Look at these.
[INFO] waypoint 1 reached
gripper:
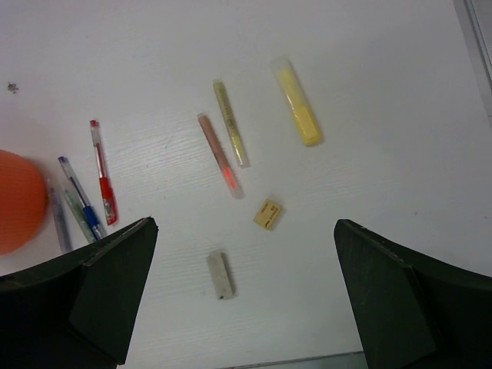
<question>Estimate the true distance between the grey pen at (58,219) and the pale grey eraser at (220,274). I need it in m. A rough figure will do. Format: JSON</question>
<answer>{"estimate_m": 0.24}</answer>
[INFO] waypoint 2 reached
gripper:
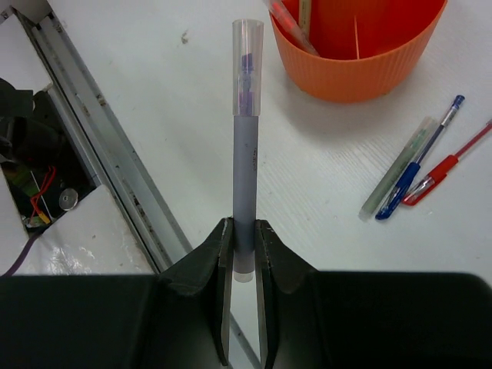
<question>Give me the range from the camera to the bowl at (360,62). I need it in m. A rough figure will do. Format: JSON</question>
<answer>{"estimate_m": 0.24}</answer>
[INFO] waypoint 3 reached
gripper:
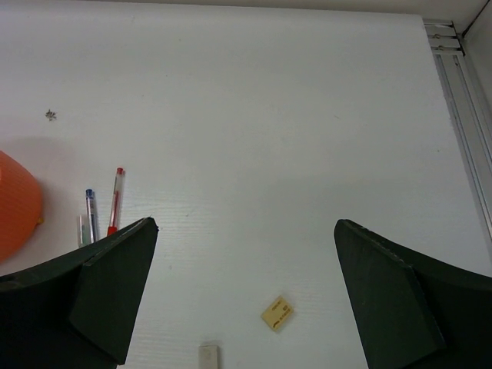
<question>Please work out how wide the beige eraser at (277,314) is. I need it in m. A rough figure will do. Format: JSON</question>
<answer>{"estimate_m": 0.03}</answer>
